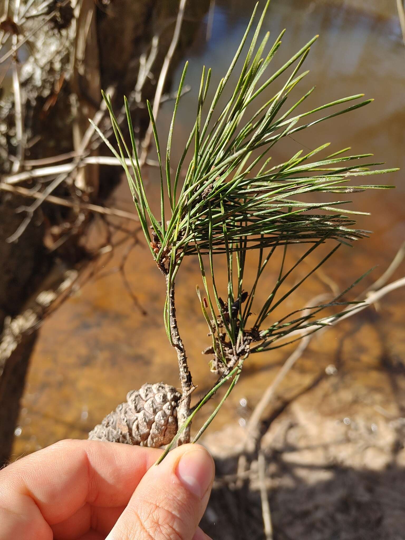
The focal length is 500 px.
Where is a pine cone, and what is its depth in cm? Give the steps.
Pixel: (142, 418)
Opposite edges: (89, 438), (180, 396)
Apparent size = √((180 - 89)² + (438 - 396)²) = 100 px
Real size ≈ 3.9 cm
Distance = focal length · real size / apparent size = 500 · 3.9 / 100 = 19.5 cm
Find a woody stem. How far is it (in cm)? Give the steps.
Pixel: (182, 367)
Opposite edges: (172, 283), (187, 442)
Apparent size = √((187 - 172)² + (442 - 283)²) = 160 px
Real size ≈ 5.7 cm
Distance = focal length · real size / apparent size = 500 · 5.7 / 160 = 17.8 cm
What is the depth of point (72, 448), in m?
0.235
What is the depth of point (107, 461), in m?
0.239
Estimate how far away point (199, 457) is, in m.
0.204
